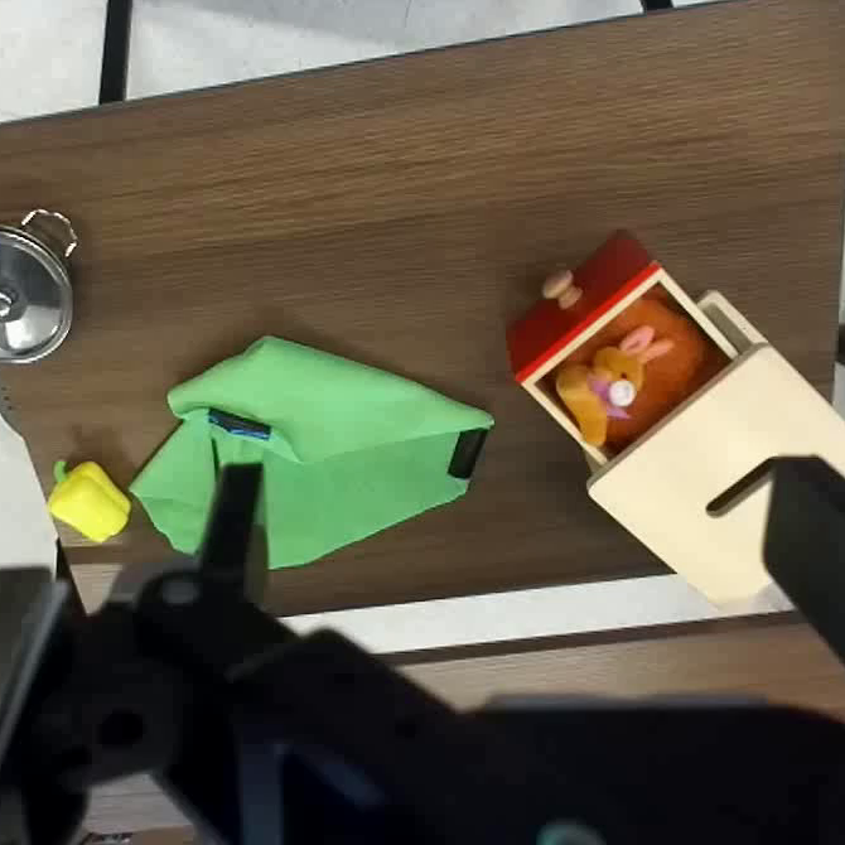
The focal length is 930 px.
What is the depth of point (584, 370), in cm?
61.4
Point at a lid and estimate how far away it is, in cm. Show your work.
Pixel: (3, 288)
Edge pixels: (1, 226), (1, 360)
Span in the image = 360 - 226 = 134 px
True span ~ 9.2 cm
Distance from the camera = focal length * true span / span in the image = 930 * 9.2 / 134 = 63.9 cm
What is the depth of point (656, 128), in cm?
61.2
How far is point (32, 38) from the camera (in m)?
1.232
